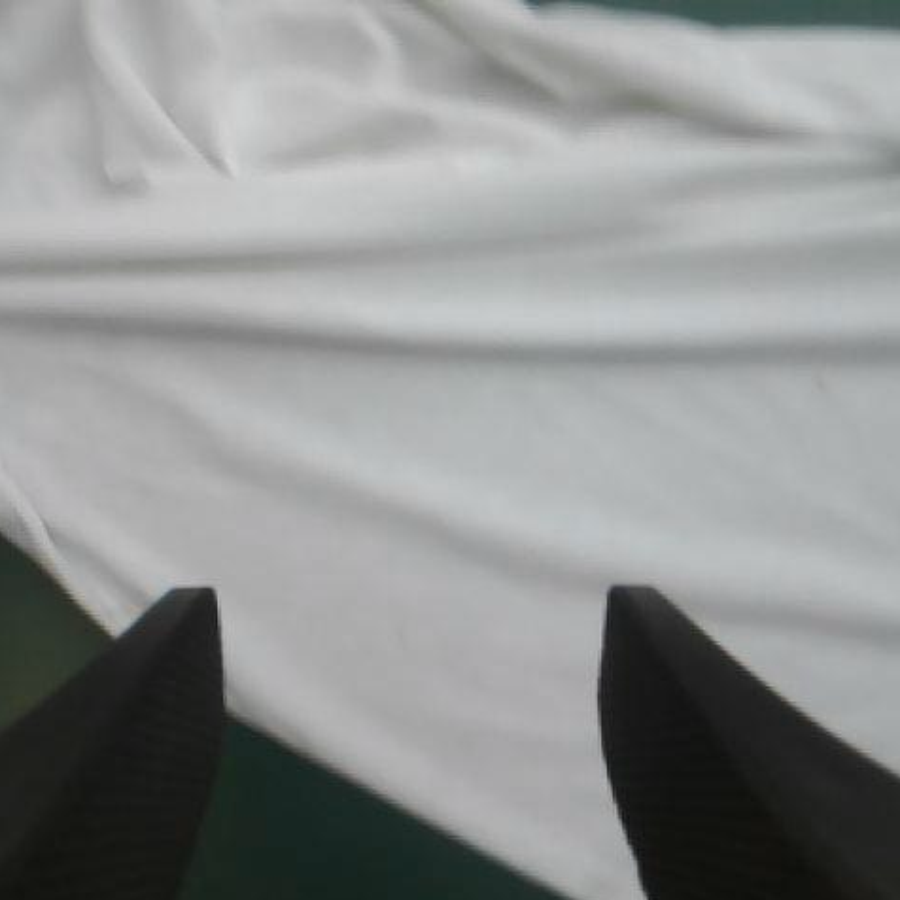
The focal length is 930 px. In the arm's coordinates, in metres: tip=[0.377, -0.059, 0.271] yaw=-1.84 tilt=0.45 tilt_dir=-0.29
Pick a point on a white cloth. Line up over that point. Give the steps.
White cloth: pixel (399, 322)
Going straight down, the gripper lands at: (412, 554)
Gap right in the picture ≈ -0.002 m
Gap up in the picture ≈ 0.076 m
Picture right, in the arm's axes = (cos(yaw), sin(yaw)) = (cos(-1.84), sin(-1.84)) = (-0.266, -0.964)
Picture up, in the arm's axes = (-sin(yaw), cos(yaw)) = (0.964, -0.266)
Move = gap right * picture right + gap up * picture up = -0.002 * (-0.266, -0.964) + 0.076 * (0.964, -0.266) = (0.074, -0.018) m
Target = tip + move = (0.377, -0.059) + (0.074, -0.018) = (0.451, -0.077) m
Distance to move = sqrt(0.074^2 + (-0.018)^2) = 0.076 m
Lined up already (within 0.02 m)? 0.076 >= 0.02, so no
